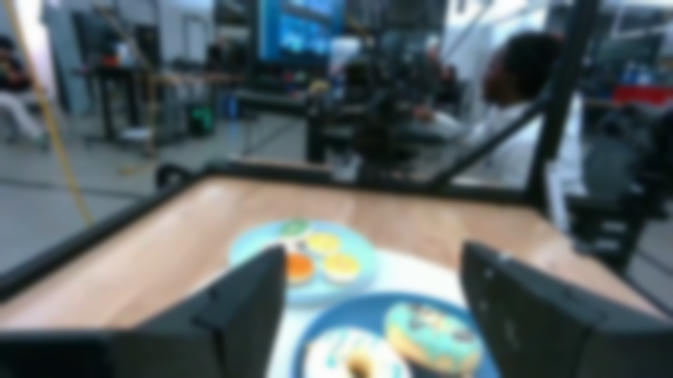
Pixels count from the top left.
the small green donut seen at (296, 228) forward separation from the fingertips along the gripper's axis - 353 millimetres
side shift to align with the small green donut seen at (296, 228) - 74 millimetres to the left
